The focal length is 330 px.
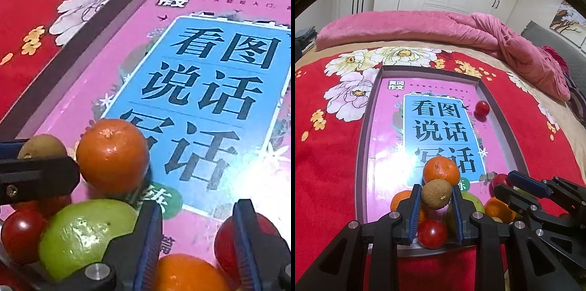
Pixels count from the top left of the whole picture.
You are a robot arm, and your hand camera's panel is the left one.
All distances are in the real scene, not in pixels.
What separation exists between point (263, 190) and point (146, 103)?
0.338 ft

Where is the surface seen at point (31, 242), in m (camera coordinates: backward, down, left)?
(-0.155, 0.050, 0.060)

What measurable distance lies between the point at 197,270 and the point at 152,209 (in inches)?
1.28

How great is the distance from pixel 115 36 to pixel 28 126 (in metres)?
0.119

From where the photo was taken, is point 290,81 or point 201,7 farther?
point 201,7

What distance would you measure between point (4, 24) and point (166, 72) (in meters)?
0.281

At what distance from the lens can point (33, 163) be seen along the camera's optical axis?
0.453 ft

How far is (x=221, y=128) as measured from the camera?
19.6cm

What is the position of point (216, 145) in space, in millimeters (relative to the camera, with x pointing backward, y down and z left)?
(-189, 0, -42)

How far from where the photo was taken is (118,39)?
0.287m

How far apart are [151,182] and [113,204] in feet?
0.130

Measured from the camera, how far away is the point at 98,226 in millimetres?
143

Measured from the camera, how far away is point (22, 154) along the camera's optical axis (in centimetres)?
15.6

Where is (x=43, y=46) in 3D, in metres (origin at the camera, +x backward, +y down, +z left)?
(-0.319, -0.101, 0.110)

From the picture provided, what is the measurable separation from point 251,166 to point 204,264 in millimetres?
71

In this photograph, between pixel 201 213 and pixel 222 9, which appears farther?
pixel 222 9

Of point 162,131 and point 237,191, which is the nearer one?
point 237,191

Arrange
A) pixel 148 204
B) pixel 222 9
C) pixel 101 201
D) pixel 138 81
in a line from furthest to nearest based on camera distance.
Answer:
1. pixel 222 9
2. pixel 138 81
3. pixel 101 201
4. pixel 148 204

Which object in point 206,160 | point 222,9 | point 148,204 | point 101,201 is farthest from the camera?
point 222,9

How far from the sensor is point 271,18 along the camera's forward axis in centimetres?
24.8

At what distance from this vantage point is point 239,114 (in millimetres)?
198

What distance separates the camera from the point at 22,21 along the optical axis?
37.7cm

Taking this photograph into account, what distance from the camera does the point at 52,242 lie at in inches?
5.63
